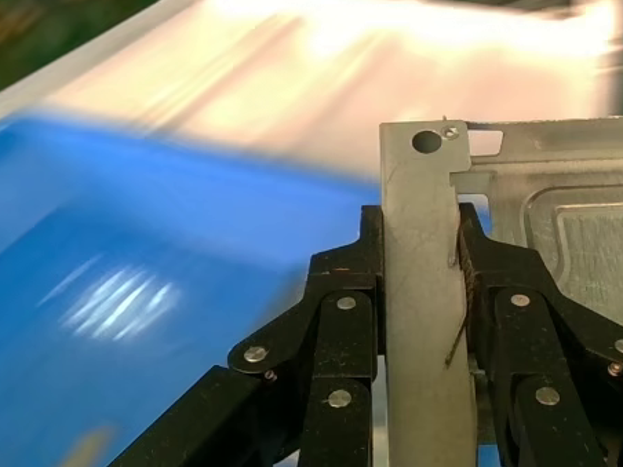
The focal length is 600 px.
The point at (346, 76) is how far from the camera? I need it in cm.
Its depth is about 57.9 centimetres.

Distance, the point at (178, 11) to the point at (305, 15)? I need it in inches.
Around 7.8 inches, point to point.

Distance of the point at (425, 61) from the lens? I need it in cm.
56.8 centimetres.

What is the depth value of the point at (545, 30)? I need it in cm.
About 55.8 centimetres from the camera.

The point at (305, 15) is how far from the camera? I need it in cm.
I'd say 67.6 centimetres.

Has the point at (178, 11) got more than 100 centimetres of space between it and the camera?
no

